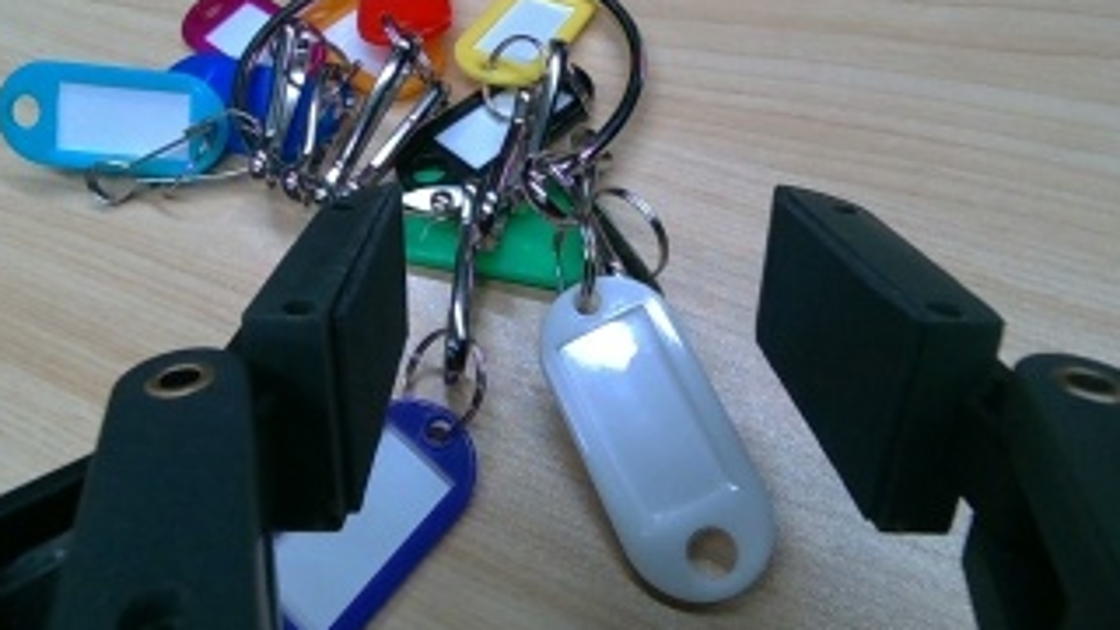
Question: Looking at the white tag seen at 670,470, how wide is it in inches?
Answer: 0.9 inches.

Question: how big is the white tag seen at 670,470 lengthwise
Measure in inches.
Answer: 1.7 inches.

